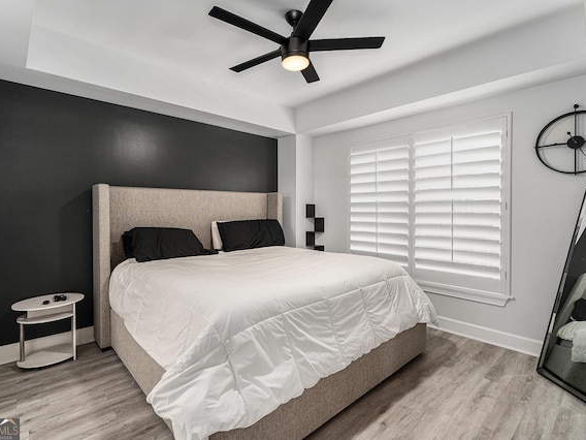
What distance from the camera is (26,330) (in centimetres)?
266

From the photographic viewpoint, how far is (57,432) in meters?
1.75

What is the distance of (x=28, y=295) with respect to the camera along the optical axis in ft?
8.81

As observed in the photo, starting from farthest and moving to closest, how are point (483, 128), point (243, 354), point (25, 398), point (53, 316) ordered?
1. point (483, 128)
2. point (53, 316)
3. point (25, 398)
4. point (243, 354)

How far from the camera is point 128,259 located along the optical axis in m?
2.92

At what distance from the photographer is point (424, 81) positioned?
3105 millimetres

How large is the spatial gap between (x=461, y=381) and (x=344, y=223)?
7.82ft

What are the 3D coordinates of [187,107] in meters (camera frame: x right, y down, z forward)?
(-1.14, -1.20, 3.32)

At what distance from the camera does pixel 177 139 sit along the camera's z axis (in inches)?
146

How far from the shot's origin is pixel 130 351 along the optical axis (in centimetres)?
229

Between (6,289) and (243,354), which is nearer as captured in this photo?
(243,354)

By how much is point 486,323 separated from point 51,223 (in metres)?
4.25

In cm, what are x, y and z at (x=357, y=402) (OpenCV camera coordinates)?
(43, 121, 208)

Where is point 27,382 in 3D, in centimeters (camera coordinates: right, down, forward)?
(-197, 121, 226)

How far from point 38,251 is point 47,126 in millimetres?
1132

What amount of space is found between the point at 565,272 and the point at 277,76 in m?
3.21

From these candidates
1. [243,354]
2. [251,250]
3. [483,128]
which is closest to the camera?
[243,354]

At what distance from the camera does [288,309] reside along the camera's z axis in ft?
5.53

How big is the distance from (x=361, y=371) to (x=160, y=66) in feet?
10.8

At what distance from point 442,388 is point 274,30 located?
3.03 meters

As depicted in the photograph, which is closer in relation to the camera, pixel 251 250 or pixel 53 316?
pixel 53 316

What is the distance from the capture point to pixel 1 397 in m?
2.07

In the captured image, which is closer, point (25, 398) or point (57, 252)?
point (25, 398)
